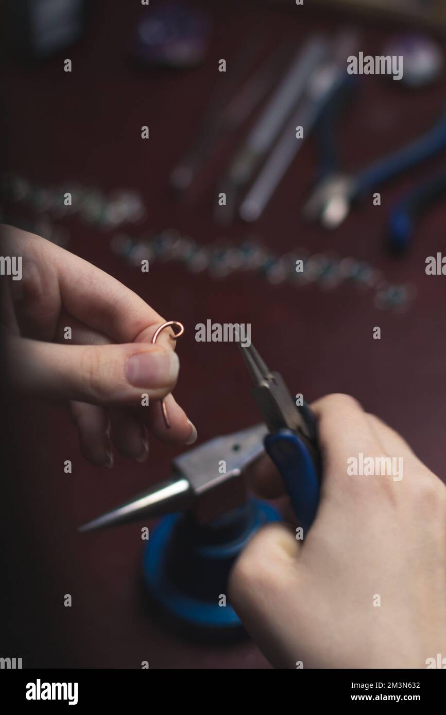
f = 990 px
closer to camera (the blue circular base vs the blurred bead strand near column 262, row 265) ... the blue circular base
estimated width of the bent copper wire loop ... 0.011 m
camera range to the bent copper wire loop ... 0.372 m
the blue circular base width, estimated ... 0.058 m
the pliers blue handle near column 295, row 473 depth from viewpoint ... 0.340 m
object width the blurred bead strand near column 262, row 265 ... 0.015 m
width of the pliers blue handle near column 295, row 473 ... 0.012 m
